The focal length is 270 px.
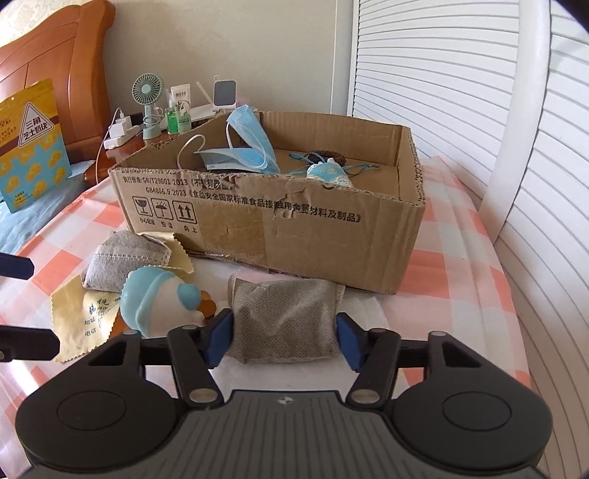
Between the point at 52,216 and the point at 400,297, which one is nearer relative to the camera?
the point at 400,297

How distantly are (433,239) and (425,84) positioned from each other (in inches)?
16.08

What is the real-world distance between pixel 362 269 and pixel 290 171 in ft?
0.643

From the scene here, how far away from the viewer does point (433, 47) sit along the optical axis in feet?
1.187

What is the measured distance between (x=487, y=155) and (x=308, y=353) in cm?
39.6

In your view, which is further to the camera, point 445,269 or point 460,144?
point 460,144

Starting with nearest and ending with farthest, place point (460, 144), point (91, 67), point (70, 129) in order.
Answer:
point (460, 144) → point (91, 67) → point (70, 129)

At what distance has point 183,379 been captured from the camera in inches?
2.38

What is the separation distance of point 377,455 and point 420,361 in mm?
51

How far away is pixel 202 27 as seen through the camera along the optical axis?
26.71 inches

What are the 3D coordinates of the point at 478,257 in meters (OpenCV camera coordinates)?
(0.190, 0.004, 0.220)

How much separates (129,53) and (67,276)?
3.121 feet

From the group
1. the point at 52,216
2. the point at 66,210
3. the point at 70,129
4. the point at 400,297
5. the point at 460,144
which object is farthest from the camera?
the point at 70,129

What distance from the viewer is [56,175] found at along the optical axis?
564 mm

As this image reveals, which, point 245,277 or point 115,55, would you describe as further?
point 115,55

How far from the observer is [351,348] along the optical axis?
0.101 meters

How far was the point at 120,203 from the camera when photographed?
22.2 centimetres

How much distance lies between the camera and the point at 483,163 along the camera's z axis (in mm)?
324

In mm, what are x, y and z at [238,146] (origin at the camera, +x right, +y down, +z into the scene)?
(-73, -170, 408)

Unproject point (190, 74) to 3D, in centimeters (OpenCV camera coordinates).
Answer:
(-33.6, -64.1, 78.8)

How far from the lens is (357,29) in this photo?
67.2 cm

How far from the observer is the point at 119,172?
0.198 m

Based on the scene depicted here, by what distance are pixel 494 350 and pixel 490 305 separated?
0.045 metres
